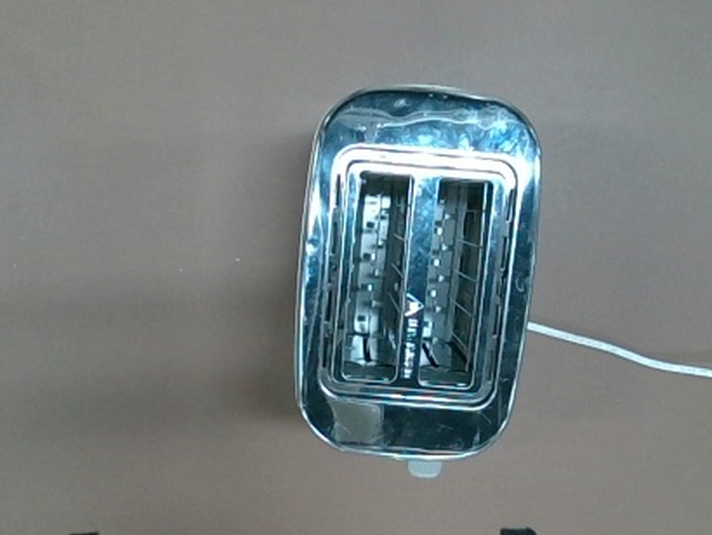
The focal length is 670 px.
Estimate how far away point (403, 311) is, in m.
0.447
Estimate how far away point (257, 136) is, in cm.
60.4
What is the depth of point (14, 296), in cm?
62.5
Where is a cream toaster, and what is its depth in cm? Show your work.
Position in the image: (421, 296)
Endpoints: (398, 456), (433, 88)
Size in the image = √((433 - 398)² + (456 - 88)²) = 370 px
Physical size ≈ 24.6 cm
Depth = focal length × physical size / size in the image = 670 × 24.6 / 370 = 44.5 cm
